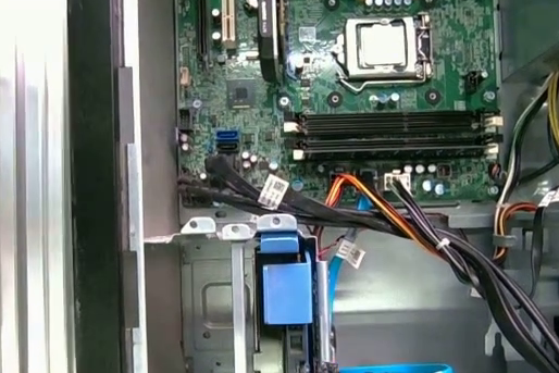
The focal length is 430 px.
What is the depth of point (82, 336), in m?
0.171
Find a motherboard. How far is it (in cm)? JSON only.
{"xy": [326, 66], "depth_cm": 32.8}
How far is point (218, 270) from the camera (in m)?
0.342
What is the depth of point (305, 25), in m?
0.329
